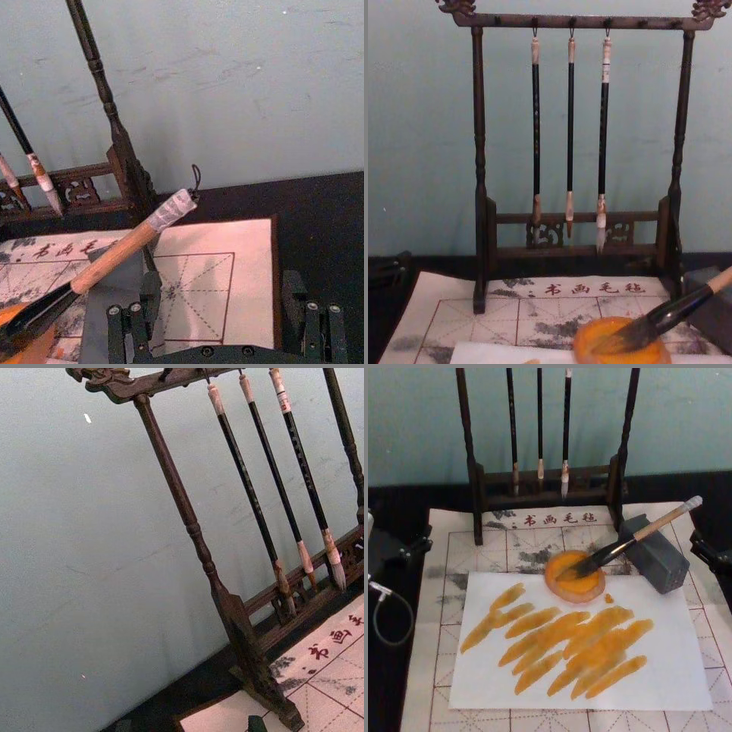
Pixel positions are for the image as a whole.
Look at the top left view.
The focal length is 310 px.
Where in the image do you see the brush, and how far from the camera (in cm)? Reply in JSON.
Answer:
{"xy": [118, 254], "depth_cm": 20.9}

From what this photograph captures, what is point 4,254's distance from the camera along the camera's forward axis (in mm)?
438

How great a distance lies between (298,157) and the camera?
40.3 cm

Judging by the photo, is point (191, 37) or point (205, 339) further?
point (191, 37)

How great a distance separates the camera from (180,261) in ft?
1.079

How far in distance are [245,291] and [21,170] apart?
0.422 meters

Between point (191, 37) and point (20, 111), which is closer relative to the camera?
point (191, 37)

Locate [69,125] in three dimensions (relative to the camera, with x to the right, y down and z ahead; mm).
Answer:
(-161, -82, 462)

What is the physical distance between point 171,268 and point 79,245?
14.7cm

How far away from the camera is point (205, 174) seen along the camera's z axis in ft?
1.476

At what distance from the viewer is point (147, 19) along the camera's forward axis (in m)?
0.364

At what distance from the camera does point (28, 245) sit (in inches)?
17.29

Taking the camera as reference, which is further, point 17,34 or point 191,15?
point 17,34

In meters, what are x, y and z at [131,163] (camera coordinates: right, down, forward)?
(-0.052, -0.020, 0.329)

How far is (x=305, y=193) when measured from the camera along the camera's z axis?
0.375 m

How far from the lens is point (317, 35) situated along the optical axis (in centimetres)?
32.8

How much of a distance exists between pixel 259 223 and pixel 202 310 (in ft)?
0.404

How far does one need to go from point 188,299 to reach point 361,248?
0.549 feet
